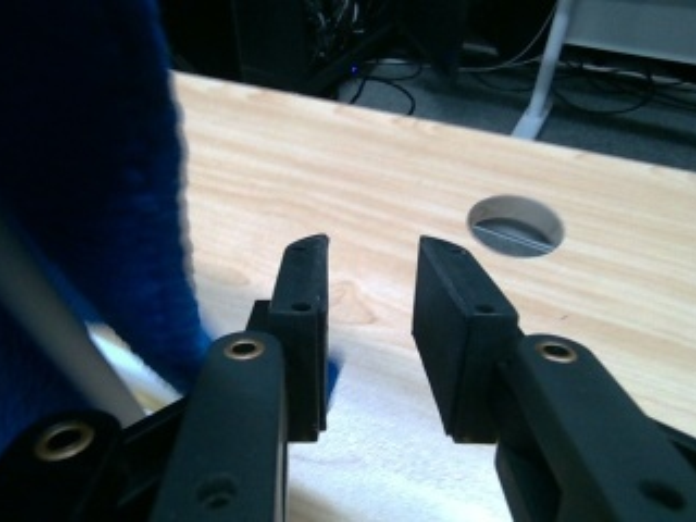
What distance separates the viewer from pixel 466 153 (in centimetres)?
30.6

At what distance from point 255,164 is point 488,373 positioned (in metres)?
0.261

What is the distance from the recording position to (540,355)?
68 millimetres

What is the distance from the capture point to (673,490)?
0.047 meters

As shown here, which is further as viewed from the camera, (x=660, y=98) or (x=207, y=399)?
(x=660, y=98)

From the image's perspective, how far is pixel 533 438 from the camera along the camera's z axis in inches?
2.54

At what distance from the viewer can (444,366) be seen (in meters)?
0.082

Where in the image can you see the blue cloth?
[14,164]

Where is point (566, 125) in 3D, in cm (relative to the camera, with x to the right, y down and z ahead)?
(67.1, -41.8, 146.7)

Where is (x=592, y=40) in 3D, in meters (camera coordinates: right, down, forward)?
(0.658, -0.594, 1.282)

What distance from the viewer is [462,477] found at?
0.169 meters

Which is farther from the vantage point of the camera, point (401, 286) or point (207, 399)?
point (401, 286)

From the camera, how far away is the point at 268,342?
0.235 ft

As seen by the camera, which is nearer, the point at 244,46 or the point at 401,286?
the point at 401,286

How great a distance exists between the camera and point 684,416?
182 millimetres

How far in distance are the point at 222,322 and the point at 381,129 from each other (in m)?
0.183

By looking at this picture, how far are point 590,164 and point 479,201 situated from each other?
80mm

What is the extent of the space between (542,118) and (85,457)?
1.585 meters
